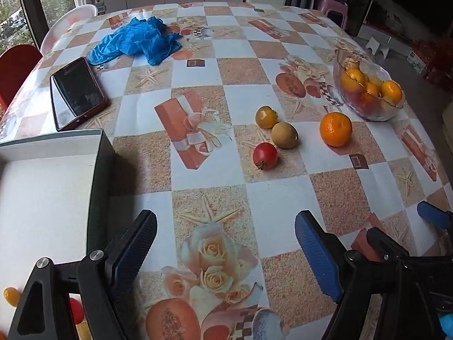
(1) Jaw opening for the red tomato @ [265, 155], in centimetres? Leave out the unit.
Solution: 2.4
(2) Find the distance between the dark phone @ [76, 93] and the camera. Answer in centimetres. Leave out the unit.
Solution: 22.0
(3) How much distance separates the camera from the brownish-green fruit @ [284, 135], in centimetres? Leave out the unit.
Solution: 18.9
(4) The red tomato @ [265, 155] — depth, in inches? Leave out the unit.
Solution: 7.0
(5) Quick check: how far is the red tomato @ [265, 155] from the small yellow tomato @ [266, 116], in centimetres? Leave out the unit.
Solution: 4.8
